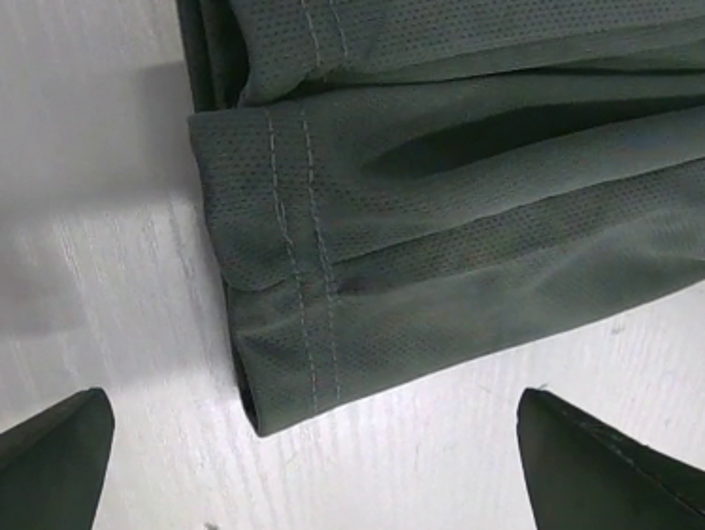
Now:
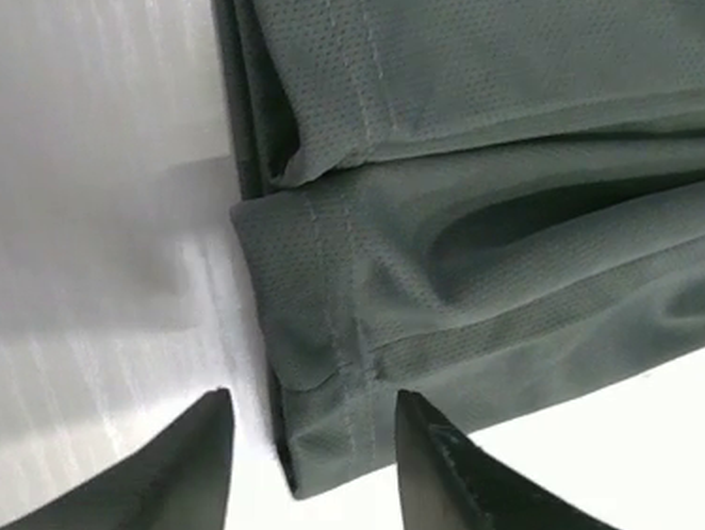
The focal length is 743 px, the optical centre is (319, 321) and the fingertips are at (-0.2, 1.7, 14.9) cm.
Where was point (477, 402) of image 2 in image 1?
[446, 330]
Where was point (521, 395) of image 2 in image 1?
[492, 326]
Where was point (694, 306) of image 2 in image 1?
[669, 240]
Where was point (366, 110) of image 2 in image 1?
[316, 34]
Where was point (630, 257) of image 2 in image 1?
[604, 179]
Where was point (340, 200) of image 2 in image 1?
[297, 118]
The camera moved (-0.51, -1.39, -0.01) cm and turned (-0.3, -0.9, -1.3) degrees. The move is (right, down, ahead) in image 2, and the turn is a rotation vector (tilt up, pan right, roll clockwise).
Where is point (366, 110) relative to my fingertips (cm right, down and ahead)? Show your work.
In image 1: (316, 34)
Lens distortion: small
Without the rotation = (316, 34) rotated by (0.3, 0.9, 1.3) degrees = (334, 30)
Shift in y = 30 - 110 = -80 px
Pixels from centre = 30 - 321 = -291 px
Depth = (focal length * move down - pixels from centre * move ahead) / shift = (743 * (-1.39) - (-291) * (-0.01)) / (-80) = (-1032.77 - 2.91) / (-80) = -1035.68 / (-80) = 12.9 cm
Right of the camera = (x - centre x) * depth / focal length = (366 - 319) * 12.9 / 743 = 0.8 cm
Down from the camera = (y - centre y) * depth / focal length = (110 - 321) * 12.9 / 743 = -3.7 cm
Offset = (right, down, depth) - fingertips = (0.8, -3.7, 12.9) - (-0.2, 1.7, 14.9) = (1.0, -5.4, -2.0) cm
Between the fingers? no
